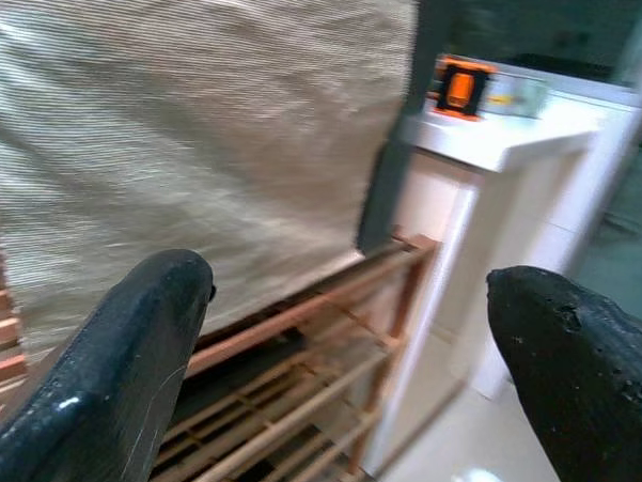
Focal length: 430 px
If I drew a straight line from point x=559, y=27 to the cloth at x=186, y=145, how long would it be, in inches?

Looks like 40.1 in.

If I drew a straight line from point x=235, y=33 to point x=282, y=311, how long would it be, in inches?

Looks like 10.1 in.

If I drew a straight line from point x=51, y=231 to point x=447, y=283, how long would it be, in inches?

Looks like 21.6 in.

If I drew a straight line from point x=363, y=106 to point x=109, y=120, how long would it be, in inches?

Looks like 8.0 in.

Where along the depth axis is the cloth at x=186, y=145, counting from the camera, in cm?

I'd say 25.6 cm.

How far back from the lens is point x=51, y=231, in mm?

Around 226 mm.

